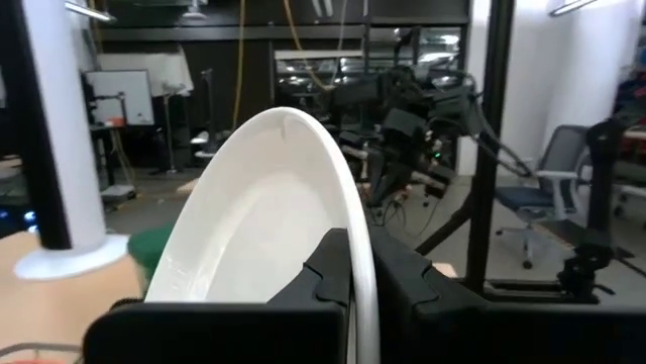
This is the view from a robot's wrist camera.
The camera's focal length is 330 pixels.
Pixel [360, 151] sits 0.52 meters from the camera.
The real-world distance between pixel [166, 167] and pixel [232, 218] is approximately 4.91 meters.
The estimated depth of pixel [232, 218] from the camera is 0.21 meters.
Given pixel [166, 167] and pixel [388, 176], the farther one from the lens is pixel [166, 167].
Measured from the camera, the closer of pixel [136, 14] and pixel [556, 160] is pixel [556, 160].
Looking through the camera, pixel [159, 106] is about 4.47 meters away.
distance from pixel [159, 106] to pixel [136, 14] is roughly 1.23 meters
